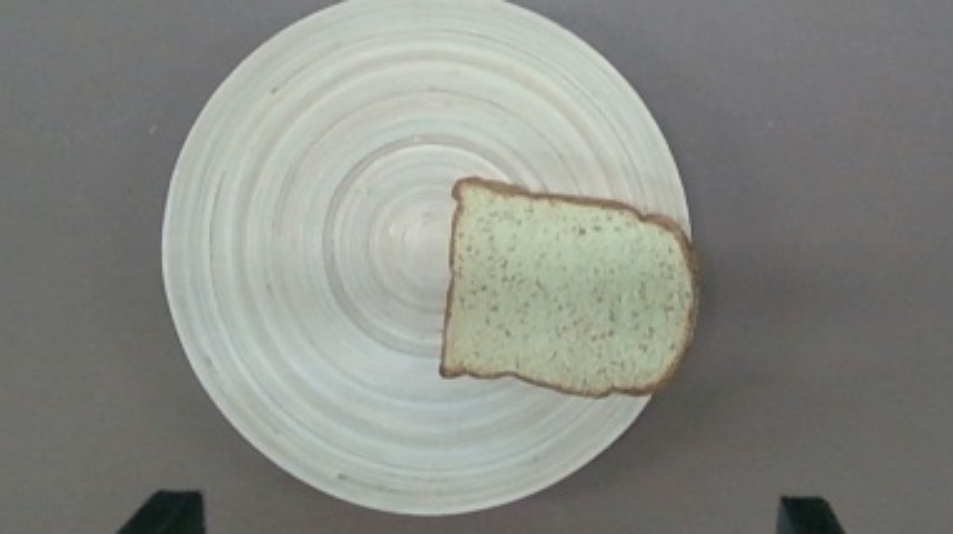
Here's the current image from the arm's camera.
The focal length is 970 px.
Imagine someone sliding the tan bread slice seen at [575, 290] over to the plate seen at [325, 158]. Right or left, in the image?
A: left
B: right
Answer: A
width of the tan bread slice seen at [575, 290] more than 10 inches?
A: No
B: Yes
Answer: A
If the brown crust seen at [502, 188] stays put, which way does the plate seen at [325, 158] go to reach it, right or left?
A: left
B: right
Answer: B
Which way, up or down in the image, would the plate seen at [325, 158] have to slide to end up at the tan bread slice seen at [575, 290]?
A: down
B: up
Answer: A
